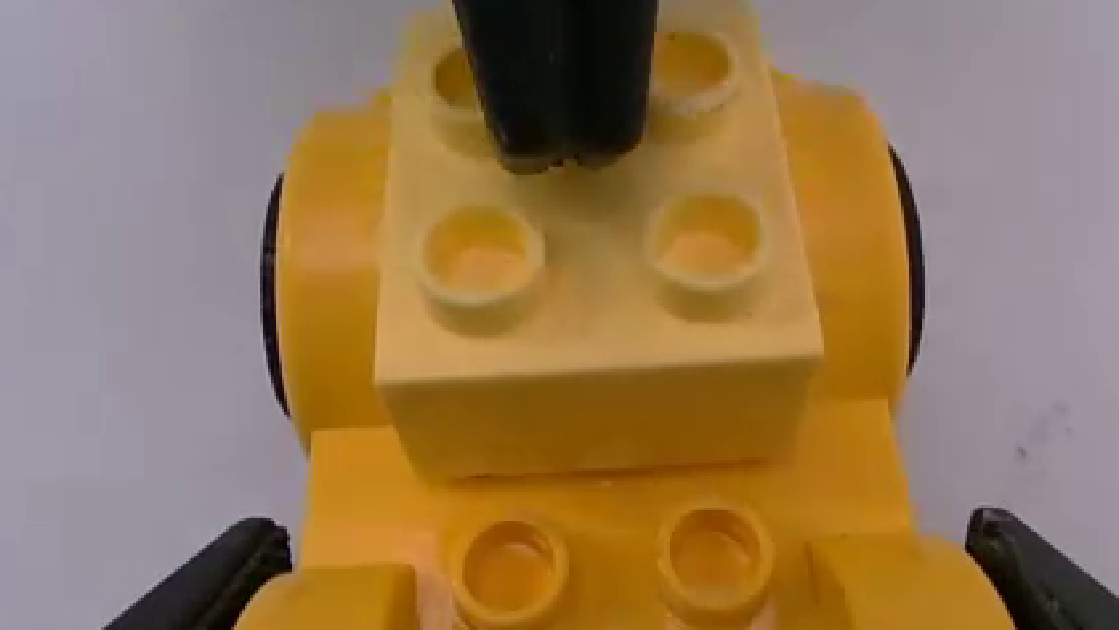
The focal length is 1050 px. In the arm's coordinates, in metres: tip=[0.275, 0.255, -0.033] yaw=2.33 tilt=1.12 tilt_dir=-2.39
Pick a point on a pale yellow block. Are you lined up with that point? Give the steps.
Pale yellow block: at (599, 312)
Where the gripper would land if lowered straight down: (622, 575)
Error right in the picture ≈ -0.002 m
Error up in the picture ≈ 0.008 m
Picture right, in the arm's axes = (cos(yaw), sin(yaw)) = (cos(2.33), sin(2.33)) = (-0.688, 0.725)
Picture up, in the arm's axes = (-sin(yaw), cos(yaw)) = (-0.725, -0.688)
Move = error right × picture right + error up × picture up = -0.002 × (-0.688, 0.725) + 0.008 × (-0.725, -0.688) = (-0.004, -0.007) m
Target = tip + move = (0.275, 0.255) + (-0.004, -0.007) = (0.271, 0.248) m
Distance to move = √((-0.004)² + (-0.007)²) = 0.008 m
Lined up (within 0.02 m)? 0.008 < 0.02, so yes
